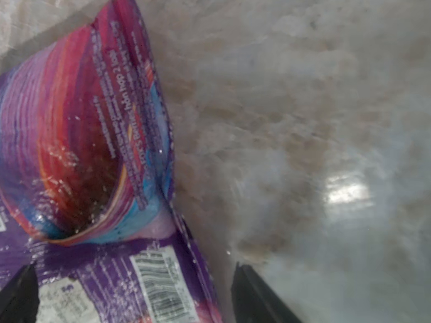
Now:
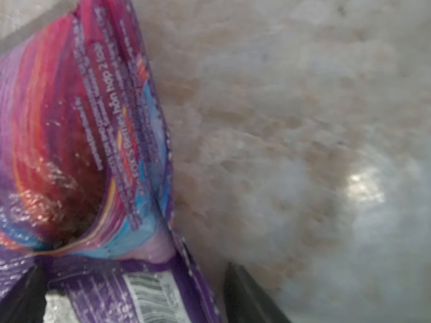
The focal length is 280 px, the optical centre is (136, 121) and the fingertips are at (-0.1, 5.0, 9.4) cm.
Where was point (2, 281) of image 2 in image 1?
[23, 260]
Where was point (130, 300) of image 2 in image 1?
[135, 277]
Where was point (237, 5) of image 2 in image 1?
[228, 19]
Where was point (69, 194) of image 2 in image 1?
[86, 179]
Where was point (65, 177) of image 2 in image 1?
[83, 164]
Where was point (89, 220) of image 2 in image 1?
[102, 203]
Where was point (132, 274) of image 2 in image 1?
[137, 253]
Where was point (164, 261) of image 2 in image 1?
[166, 237]
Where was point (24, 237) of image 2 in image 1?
[43, 223]
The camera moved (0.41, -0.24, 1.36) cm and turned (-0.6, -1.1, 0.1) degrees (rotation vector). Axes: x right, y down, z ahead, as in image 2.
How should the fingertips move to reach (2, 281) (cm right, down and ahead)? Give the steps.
Match in image 1: (23, 260)
Lens distortion: small
Without the rotation = (23, 260) rotated by (0.6, 1.1, -0.1) degrees = (30, 256)
Parallax in x = 30 − 2 = 28 px
Pixels from centre = 30 − 136 = -106 px
Depth = (focal length × move right − pixels from centre × move ahead) / parallax = (280 × 0.41 − (-106) × 1.36) / 28 = (114.8 − (-144.16)) / 28 = 258.96 / 28 = 9.2 cm
Right of the camera ≈ -4.4 cm
Down from the camera ≈ 5.0 cm
Offset = (right, down, depth) − fingertips = (-4.4, 5.0, 9.2) − (-0.1, 5.0, 9.4) = (-4.3, 0.0, -0.2) cm
Is that point where the fingertips would close? maybe
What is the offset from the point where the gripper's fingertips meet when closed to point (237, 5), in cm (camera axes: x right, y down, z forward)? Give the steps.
Match in image 1: (228, 19)
Lens distortion: small
Without the rotation = (228, 19) rotated by (0.6, 1.1, -0.1) degrees = (234, 15)
Parallax in y = 15 − 5 = 10 px
Pixels from centre = 15 − 121 = -106 px
Depth = (focal length × move down − pixels from centre × move ahead) / parallax = (280 × (-0.24) − (-106) × 1.36) / 10 = (-67.2 − (-144.16)) / 10 = 76.96 / 10 = 7.7 cm
Right of the camera ≈ 2.8 cm
Down from the camera ≈ -3.0 cm
Offset = (right, down, depth) − fingertips = (2.8, -3.0, 7.7) − (-0.1, 5.0, 9.4) = (2.9, -8.0, -1.7) cm
Is that point where the fingertips would close? no
